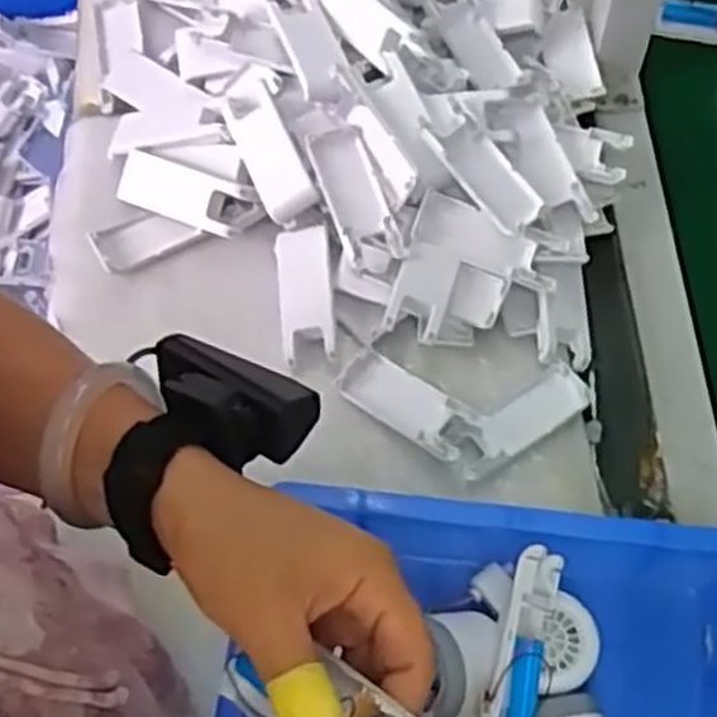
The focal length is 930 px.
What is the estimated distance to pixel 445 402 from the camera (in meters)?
0.609

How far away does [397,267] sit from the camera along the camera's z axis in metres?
0.644

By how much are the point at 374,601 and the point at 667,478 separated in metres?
0.341

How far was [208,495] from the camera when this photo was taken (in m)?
0.353

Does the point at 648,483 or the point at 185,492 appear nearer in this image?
the point at 185,492

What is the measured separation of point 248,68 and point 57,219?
0.254 metres

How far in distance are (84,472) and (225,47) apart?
430 mm

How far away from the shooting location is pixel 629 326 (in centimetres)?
65.3

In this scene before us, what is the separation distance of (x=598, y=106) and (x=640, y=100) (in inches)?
2.09

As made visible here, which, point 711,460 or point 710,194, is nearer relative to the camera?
point 711,460

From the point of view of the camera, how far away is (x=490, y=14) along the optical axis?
28.12 inches

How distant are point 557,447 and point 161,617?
0.267m

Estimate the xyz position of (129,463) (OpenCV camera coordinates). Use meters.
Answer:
(-0.089, 0.041, 0.367)

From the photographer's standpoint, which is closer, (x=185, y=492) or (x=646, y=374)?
(x=185, y=492)

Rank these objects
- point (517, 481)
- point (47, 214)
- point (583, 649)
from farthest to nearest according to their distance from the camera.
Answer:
point (47, 214)
point (517, 481)
point (583, 649)

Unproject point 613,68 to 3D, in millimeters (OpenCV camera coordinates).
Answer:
(201, -227, 734)

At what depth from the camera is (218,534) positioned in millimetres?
344

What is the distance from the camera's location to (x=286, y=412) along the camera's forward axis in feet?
1.259

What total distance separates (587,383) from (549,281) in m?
0.075

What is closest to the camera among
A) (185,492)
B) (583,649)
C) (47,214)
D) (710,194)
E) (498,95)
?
(185,492)

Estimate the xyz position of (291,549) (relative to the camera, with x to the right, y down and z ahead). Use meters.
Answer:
(-0.024, 0.070, 0.338)

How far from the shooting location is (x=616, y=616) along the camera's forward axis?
561mm

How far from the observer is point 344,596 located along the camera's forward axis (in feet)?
1.095
